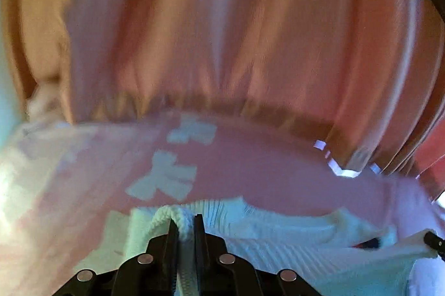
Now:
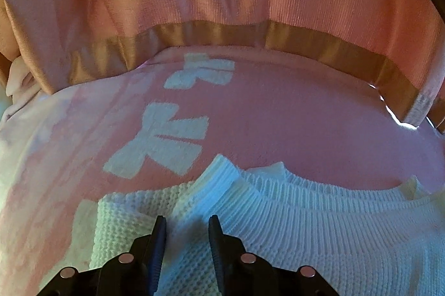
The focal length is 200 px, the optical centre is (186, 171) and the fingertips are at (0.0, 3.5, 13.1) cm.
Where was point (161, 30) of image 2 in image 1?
[170, 96]
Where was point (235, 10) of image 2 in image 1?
[224, 89]
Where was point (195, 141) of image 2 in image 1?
[188, 181]
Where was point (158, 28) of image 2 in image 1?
[168, 94]
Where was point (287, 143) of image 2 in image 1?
[251, 185]
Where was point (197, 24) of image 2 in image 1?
[195, 96]
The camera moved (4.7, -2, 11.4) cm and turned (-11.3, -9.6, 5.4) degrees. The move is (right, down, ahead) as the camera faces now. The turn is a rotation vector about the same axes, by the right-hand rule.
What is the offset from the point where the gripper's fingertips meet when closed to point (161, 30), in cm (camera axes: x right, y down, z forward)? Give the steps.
Match in image 1: (170, 96)
Lens distortion: too large to triangulate
Estimated depth: about 23.6 cm
Right of the camera: about -3.7 cm
Down from the camera: about -20.6 cm
From the fingertips = (right, down, depth) - fingertips = (-3.7, -20.6, 23.6) - (0.0, 3.5, 13.1) = (-3.7, -24.1, 10.5) cm
Between the fingers? no
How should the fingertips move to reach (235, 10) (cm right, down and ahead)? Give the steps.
Match in image 1: (224, 89)
Lens distortion: too large to triangulate
Estimated depth: about 19.9 cm
Right of the camera: about 6.6 cm
Down from the camera: about -21.8 cm
From the fingertips = (right, down, depth) - fingertips = (6.6, -21.8, 19.9) - (0.0, 3.5, 13.1) = (6.6, -25.3, 6.8) cm
Between the fingers? no
